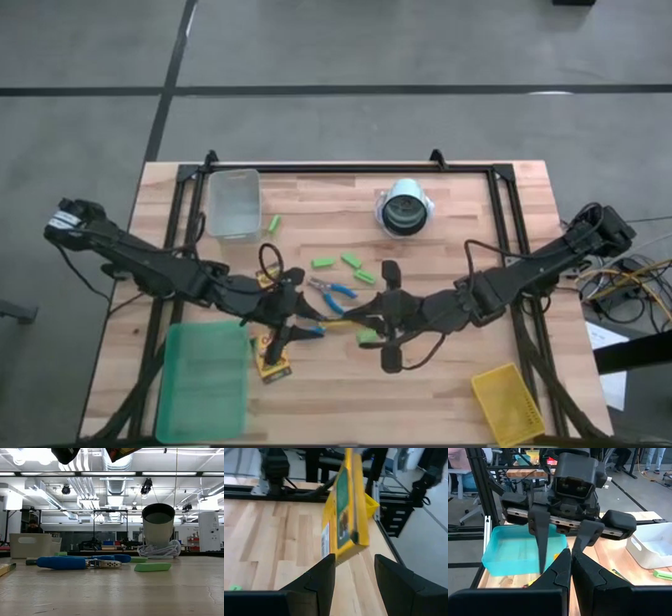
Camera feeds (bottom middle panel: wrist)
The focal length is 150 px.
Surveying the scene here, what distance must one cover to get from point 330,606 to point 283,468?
510 mm

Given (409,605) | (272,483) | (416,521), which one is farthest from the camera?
(416,521)

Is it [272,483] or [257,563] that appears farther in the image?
[272,483]

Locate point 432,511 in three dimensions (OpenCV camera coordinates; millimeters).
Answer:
(1619, -350, 2465)

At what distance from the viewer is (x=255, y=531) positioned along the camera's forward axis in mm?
442

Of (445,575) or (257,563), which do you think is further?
(445,575)

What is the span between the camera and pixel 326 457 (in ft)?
2.794

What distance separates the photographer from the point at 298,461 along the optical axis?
315.8 cm

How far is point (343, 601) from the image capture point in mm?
316

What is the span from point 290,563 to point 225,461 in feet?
11.161

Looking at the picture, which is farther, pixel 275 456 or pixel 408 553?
pixel 408 553

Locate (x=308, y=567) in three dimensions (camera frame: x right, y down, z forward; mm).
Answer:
(-66, 87, 371)

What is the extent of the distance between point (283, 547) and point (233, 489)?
354 millimetres

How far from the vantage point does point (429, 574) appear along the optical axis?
1.454 metres

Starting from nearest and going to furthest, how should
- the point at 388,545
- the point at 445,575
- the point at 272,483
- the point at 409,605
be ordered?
the point at 409,605 < the point at 388,545 < the point at 272,483 < the point at 445,575

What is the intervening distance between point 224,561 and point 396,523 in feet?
2.180

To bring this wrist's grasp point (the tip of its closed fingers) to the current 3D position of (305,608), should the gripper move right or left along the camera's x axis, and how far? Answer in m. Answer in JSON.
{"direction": "left", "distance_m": 0.024}

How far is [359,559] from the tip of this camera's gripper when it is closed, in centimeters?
30.9

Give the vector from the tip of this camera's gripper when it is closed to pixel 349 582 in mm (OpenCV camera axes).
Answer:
(17, 99, 244)

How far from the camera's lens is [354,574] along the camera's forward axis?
371mm

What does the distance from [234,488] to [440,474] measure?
0.804 meters

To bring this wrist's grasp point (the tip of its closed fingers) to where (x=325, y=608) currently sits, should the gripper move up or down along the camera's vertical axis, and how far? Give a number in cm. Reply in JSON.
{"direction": "down", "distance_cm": 1.8}

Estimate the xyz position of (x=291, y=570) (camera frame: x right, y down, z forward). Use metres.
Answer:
(-0.106, 0.091, 0.359)

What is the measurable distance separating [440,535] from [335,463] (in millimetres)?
1864

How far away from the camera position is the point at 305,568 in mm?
369

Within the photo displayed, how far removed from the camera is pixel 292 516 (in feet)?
1.689

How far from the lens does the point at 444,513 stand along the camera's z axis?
2.465 m
